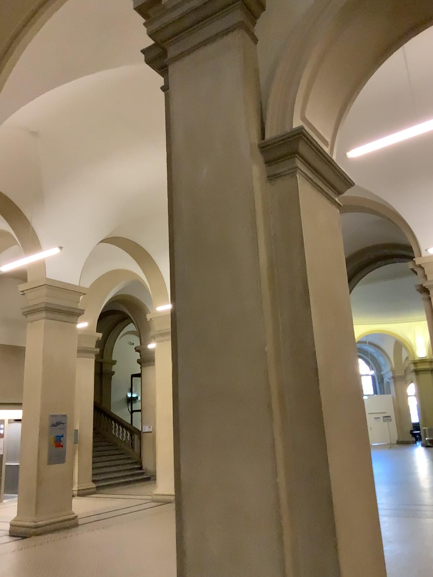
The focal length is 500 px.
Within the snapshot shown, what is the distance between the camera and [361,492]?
258cm

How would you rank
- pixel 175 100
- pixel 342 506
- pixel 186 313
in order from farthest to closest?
pixel 175 100, pixel 186 313, pixel 342 506

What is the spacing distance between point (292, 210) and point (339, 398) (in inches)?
39.4

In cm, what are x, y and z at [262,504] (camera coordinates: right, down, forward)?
(20, 97, 225)

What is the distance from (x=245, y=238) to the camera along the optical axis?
101 inches

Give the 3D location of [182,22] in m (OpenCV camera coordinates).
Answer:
(-0.21, -1.66, 3.09)

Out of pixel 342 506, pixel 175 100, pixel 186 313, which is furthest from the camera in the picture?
pixel 175 100

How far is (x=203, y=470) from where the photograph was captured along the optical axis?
2453 mm

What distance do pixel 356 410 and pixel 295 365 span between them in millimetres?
474

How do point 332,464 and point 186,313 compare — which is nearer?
point 332,464

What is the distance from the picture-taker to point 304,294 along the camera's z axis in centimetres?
261

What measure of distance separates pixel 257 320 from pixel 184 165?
1.07 meters

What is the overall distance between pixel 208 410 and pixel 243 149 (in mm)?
1403

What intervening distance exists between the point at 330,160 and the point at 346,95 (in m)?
0.47

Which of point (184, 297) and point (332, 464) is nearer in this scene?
point (332, 464)

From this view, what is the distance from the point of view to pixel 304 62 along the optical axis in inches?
111

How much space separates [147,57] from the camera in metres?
3.40

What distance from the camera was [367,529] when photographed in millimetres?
2602

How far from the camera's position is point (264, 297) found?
246 centimetres

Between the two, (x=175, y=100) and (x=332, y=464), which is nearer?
(x=332, y=464)

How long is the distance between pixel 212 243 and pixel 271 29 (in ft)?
4.58

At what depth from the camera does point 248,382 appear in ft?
7.90

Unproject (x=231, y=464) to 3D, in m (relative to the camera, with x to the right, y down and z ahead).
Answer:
(0.07, 0.83, 2.37)
